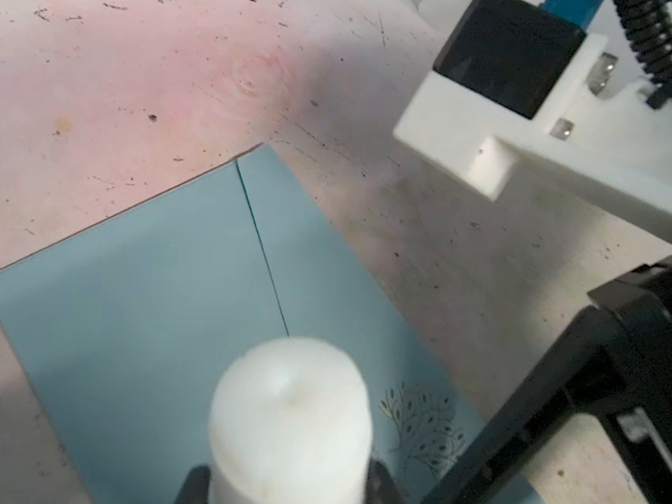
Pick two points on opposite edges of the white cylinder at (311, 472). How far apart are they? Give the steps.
Physical size ≈ 2.0 cm
Edge pixels: (212, 472), (366, 472)
Size in pixels = 366 − 212 = 154 px
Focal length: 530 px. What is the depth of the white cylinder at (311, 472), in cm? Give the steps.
Depth = focal length × physical size ÷ size in pixels = 530 × 2.0 ÷ 154 = 6.9 cm
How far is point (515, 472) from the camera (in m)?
0.131
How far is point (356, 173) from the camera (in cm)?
22.8
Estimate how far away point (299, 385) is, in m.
0.073
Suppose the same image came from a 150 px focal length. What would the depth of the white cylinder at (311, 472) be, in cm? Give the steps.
Depth = focal length × physical size ÷ size in pixels = 150 × 2.0 ÷ 154 = 1.9 cm
